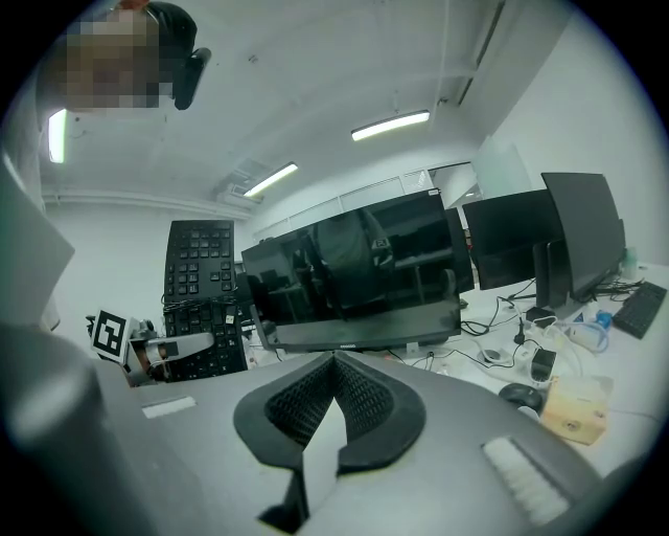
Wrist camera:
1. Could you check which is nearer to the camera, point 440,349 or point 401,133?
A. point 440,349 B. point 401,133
A
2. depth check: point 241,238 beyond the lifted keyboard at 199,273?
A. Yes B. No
A
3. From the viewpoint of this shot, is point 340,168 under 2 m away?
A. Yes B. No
B
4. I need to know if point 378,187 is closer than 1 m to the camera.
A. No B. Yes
A
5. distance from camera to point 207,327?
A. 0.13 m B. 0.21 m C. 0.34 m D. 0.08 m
B
